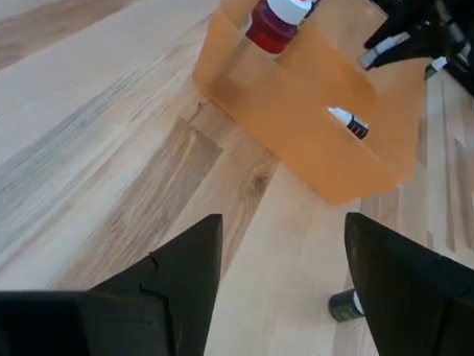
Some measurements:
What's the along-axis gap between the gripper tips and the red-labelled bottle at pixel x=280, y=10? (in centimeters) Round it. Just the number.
14
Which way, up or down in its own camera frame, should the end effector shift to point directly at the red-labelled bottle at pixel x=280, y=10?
up
